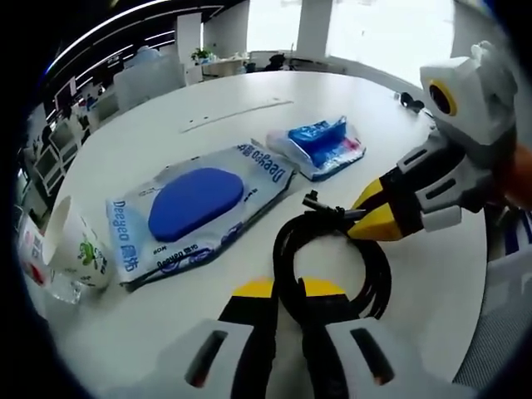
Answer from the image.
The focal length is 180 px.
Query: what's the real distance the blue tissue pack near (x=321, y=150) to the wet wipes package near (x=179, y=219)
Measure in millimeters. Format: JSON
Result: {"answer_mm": 196}
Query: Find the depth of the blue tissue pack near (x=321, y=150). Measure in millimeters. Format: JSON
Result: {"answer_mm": 233}
